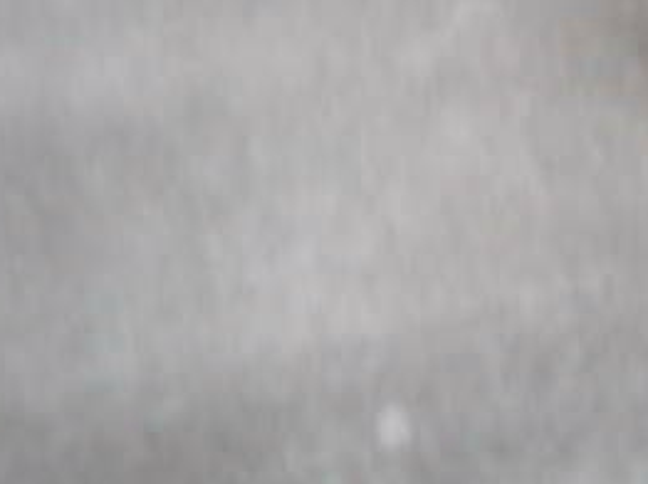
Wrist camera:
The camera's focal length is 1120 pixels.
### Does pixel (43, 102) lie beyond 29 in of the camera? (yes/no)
No

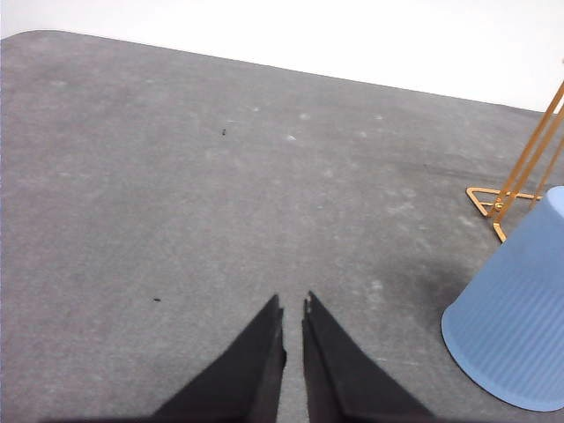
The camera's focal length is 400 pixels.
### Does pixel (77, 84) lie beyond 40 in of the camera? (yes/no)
No

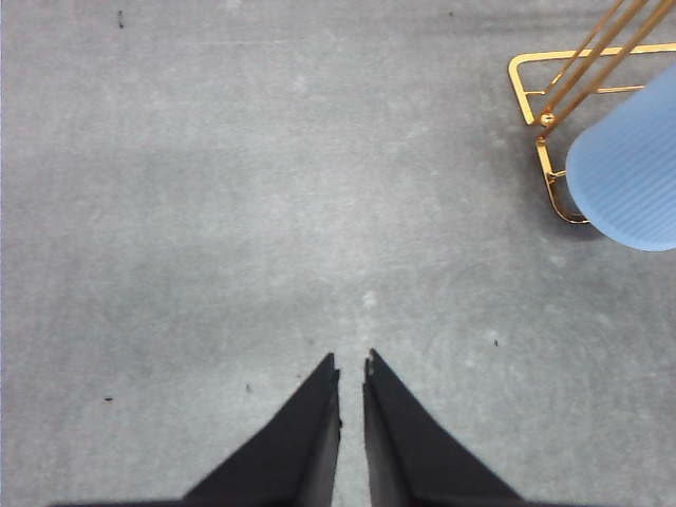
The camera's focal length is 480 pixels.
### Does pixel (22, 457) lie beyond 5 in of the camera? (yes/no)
Yes

